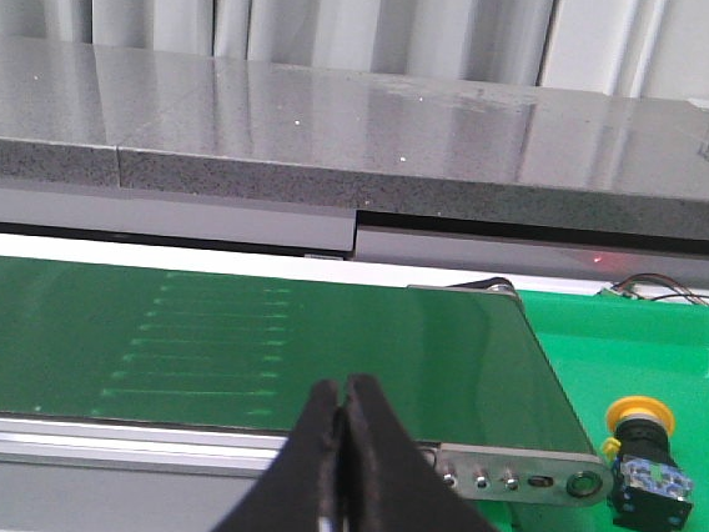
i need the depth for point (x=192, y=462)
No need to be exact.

about 0.28 metres

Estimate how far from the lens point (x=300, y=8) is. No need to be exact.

about 1.07 metres

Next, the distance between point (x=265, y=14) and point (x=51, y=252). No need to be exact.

about 0.65 metres

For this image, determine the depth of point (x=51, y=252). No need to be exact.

about 0.56 metres

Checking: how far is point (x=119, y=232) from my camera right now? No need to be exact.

about 0.59 metres

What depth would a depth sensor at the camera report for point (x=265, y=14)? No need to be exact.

about 1.05 metres

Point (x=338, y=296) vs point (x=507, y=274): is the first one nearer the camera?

yes

